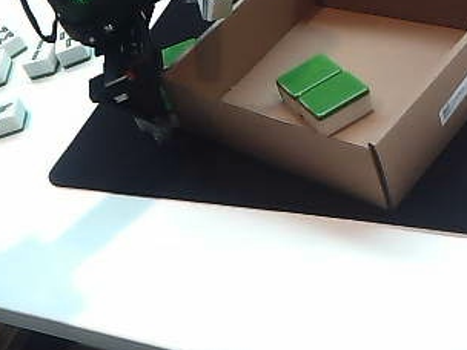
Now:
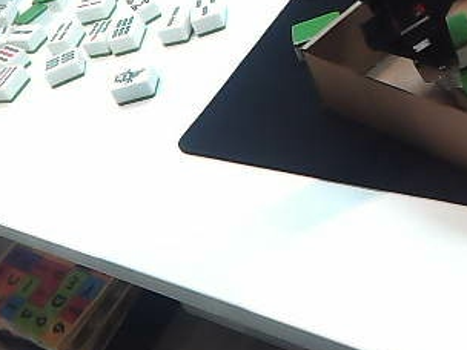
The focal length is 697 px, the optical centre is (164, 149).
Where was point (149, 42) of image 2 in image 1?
[16, 76]
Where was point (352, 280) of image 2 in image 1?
[219, 296]
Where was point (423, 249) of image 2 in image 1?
[281, 260]
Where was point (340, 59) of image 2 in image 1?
[197, 84]
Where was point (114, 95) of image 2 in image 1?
out of view
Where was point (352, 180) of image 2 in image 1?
[215, 200]
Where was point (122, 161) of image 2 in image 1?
out of view
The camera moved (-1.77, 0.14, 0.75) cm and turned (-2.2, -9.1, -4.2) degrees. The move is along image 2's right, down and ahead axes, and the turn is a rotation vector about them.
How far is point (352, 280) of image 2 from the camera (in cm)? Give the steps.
In image 1: (219, 296)
Lens distortion: small
Without the rotation = (219, 296) rotated by (2.2, 9.1, 4.2) degrees = (322, 279)
Parallax in x = 322 − 352 = -30 px
Pixels from centre = 322 − 164 = 158 px
Depth = (focal length × move right − pixels from centre × move ahead) / parallax = (697 × (-1.77) − 158 × 0.75) / (-30) = (-1233.69 − 118.5) / (-30) = -1352.19 / (-30) = 45.1 cm
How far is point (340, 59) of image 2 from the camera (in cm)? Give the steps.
In image 1: (197, 84)
Lens distortion: small
Without the rotation = (197, 84) rotated by (2.2, 9.1, 4.2) degrees = (316, 62)
Parallax in x = 316 − 340 = -24 px
Pixels from centre = 316 − 164 = 152 px
Depth = (focal length × move right − pixels from centre × move ahead) / parallax = (697 × (-1.77) − 152 × 0.75) / (-24) = (-1233.69 − 114) / (-24) = -1347.69 / (-24) = 56.2 cm
